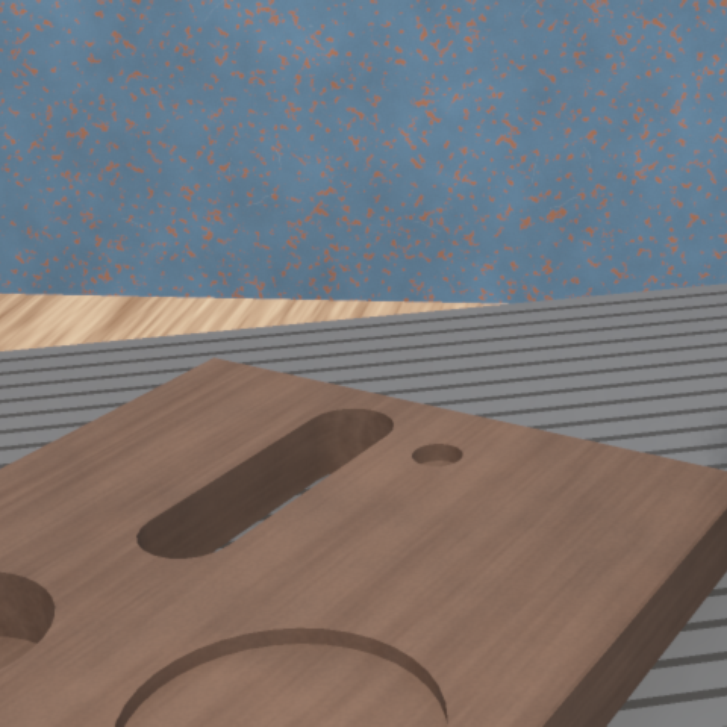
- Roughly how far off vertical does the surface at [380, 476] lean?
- 90°
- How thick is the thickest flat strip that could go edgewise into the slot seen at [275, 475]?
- 2.1 cm
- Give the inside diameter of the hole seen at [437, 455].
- 1.2 cm
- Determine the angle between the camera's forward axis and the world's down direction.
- 68°
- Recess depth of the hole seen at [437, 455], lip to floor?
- 0.4 cm
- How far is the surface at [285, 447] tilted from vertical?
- 1°
